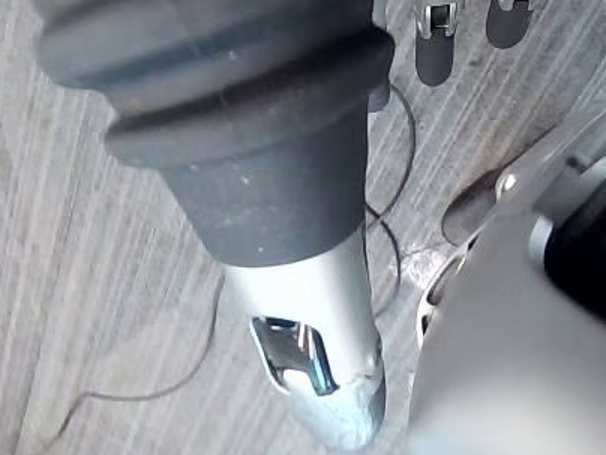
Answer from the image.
**Question:** Which sits further from the lens, the surface at (111, 385) or the surface at (594, 392)? Use a full sentence.
**Answer:** Between the surface at (594, 392) and the surface at (111, 385), the greater distance from the camera belongs to the surface at (111, 385).

**Question:** How far is the surface at (512, 90) from where the picture was taken? Use a full sentence.
**Answer:** Seen from the camera, the surface at (512, 90) lies at a depth of 572 millimetres.

**Question:** Tell me the distance from the camera to the surface at (374, 268). Use a full sentence.
**Answer:** Looking through the camera, the surface at (374, 268) is about 665 millimetres away.

**Question:** Give me the direct distance from the surface at (428, 191) to the surface at (527, 439). Use a full sentence.
**Answer:** The actual distance between the surface at (428, 191) and the surface at (527, 439) is close to 554 millimetres.

**Question:** what's the gap in depth from the surface at (527, 439) to the surface at (428, 191)
Use a full sentence.
**Answer:** The distance from the camera to the surface at (428, 191) exceeds that to the surface at (527, 439) by 532 millimetres.

**Question:** The surface at (20, 275) — depth? Use a full sentence.
**Answer:** Looking through the camera, the surface at (20, 275) is about 950 millimetres away.

